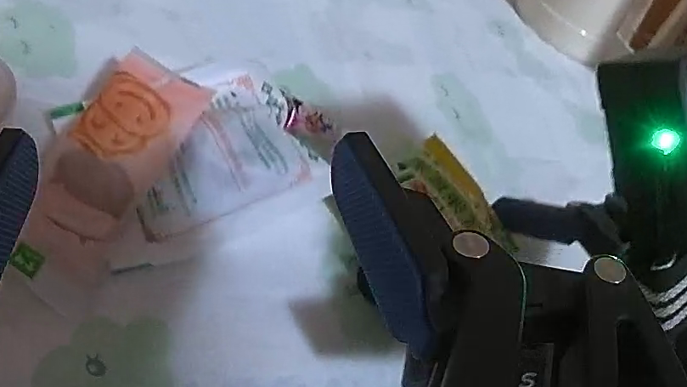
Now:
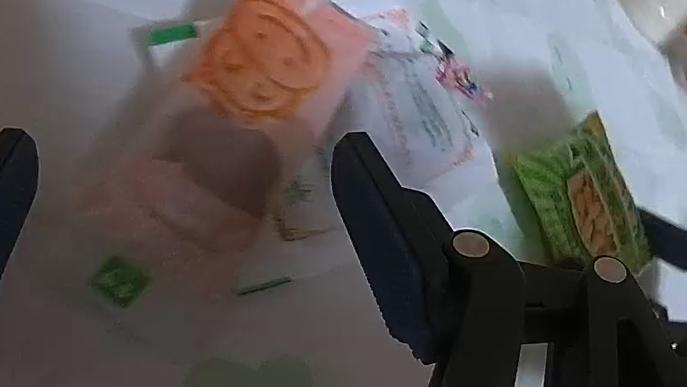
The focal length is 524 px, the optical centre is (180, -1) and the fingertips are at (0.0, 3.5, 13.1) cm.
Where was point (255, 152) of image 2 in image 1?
[114, 178]
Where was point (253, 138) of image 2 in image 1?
[112, 168]
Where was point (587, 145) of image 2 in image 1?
[416, 160]
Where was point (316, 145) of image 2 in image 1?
[164, 171]
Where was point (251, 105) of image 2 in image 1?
[111, 148]
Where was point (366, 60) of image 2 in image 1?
[203, 113]
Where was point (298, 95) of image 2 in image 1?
[145, 139]
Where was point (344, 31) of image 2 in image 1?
[187, 95]
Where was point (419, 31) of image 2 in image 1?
[264, 89]
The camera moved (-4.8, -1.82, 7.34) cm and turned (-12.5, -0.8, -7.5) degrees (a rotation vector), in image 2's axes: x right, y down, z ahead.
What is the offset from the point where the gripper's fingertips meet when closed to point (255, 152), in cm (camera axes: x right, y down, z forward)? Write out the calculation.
Match in image 1: (114, 178)
Lens distortion: small
Without the rotation = (114, 178) rotated by (12.5, 0.8, 7.5) degrees = (110, 48)
Parallax in x = 110 − 255 = -145 px
Pixels from centre = 110 − 180 = -70 px
Depth = (focal length × move right − pixels from centre × move ahead) ÷ parallax = (524 × (-4.8) − (-70) × 7.34) ÷ (-145) = (-2515.2 − (-513.8)) ÷ (-145) = -2001.4 ÷ (-145) = 13.8 cm
Right of the camera ≈ 2.1 cm
Down from the camera ≈ 4.2 cm
From the fingertips = (right, down, depth) − fingertips = (2.1, 4.2, 13.8) − (0.0, 3.5, 13.1) = (2.1, 0.7, 0.7) cm
Between the fingers? maybe
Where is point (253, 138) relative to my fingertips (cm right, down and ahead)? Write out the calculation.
Match in image 1: (112, 168)
Lens distortion: small
Without the rotation = (112, 168) rotated by (12.5, 0.8, 7.5) degrees = (109, 39)
Parallax in x = 109 − 253 = -144 px
Pixels from centre = 109 − 180 = -71 px
Depth = (focal length × move right − pixels from centre × move ahead) ÷ parallax = (524 × (-4.8) − (-71) × 7.34) ÷ (-144) = (-2515.2 − (-521.14)) ÷ (-144) = -1994.06 ÷ (-144) = 13.8 cm
Right of the camera = (x − centre x) × depth ÷ focal length = (253 − 180) × 13.8 ÷ 524 = 1.9 cm
Down from the camera = (y − centre y) × depth ÷ focal length = (138 − (-1)) × 13.8 ÷ 524 = 3.7 cm
From the fingertips = (right, down, depth) − fingertips = (1.9, 3.7, 13.8) − (0.0, 3.5, 13.1) = (1.9, 0.2, 0.7) cm
Between the fingers? maybe
